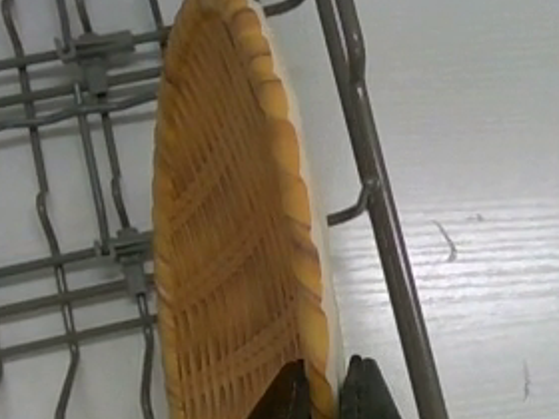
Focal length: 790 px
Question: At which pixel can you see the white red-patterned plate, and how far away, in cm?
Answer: white red-patterned plate not visible

